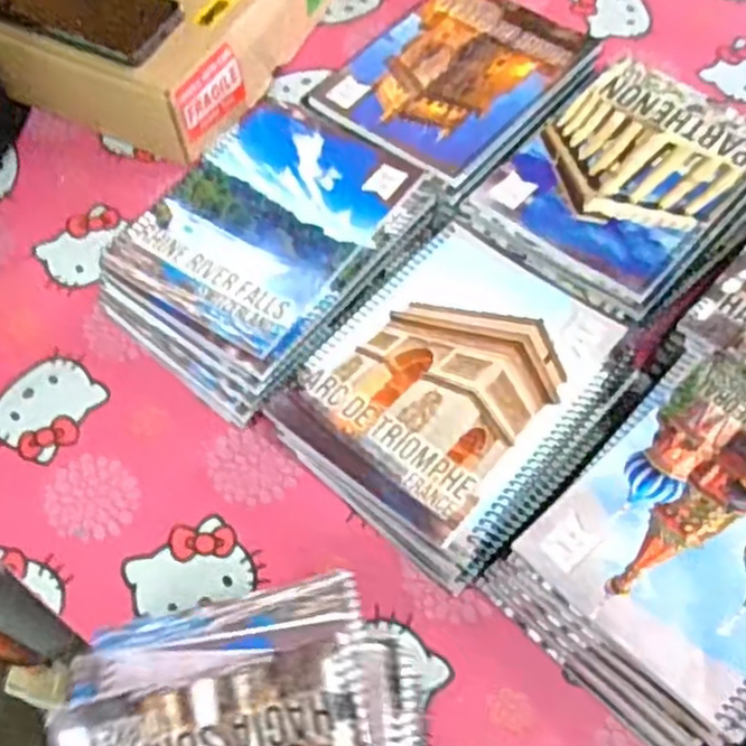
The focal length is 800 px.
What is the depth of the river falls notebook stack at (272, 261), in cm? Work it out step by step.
Edge pixels: (354, 134), (156, 357)
Physical size ~ 22.5 cm
Size in the image = sqrt((354 - 156)**2 + (357 - 134)**2) = 298 px
Depth = focal length * physical size / size in the image = 800 * 22.5 / 298 = 60.4 cm
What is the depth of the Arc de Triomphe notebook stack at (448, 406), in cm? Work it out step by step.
Edge pixels: (557, 285), (356, 513)
Physical size ~ 20.7 cm
Size in the image = sqrt((557 - 356)**2 + (513 - 285)**2) = 304 px
Depth = focal length * physical size / size in the image = 800 * 20.7 / 304 = 54.5 cm
